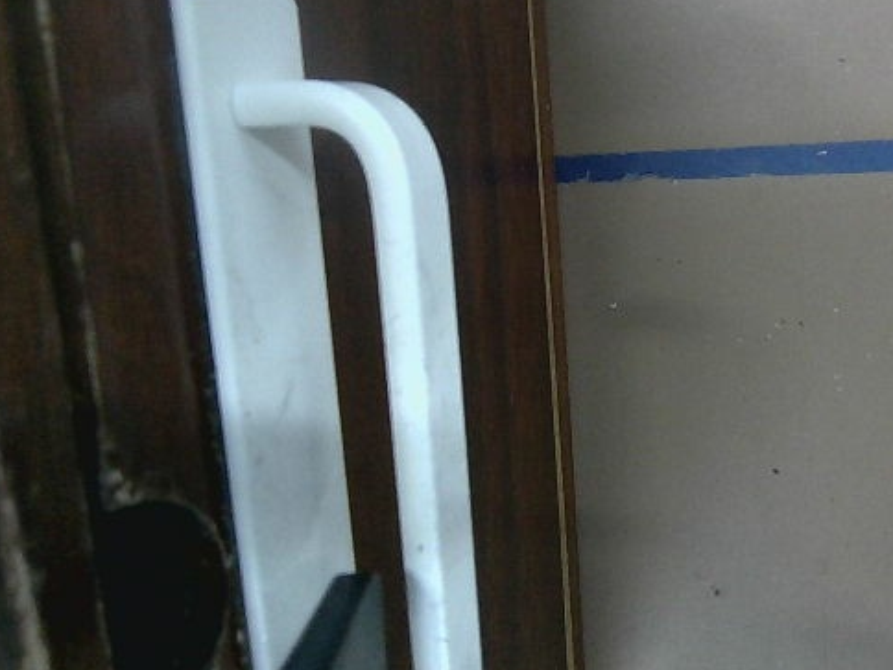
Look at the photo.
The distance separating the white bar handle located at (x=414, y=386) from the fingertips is 6.0 cm.
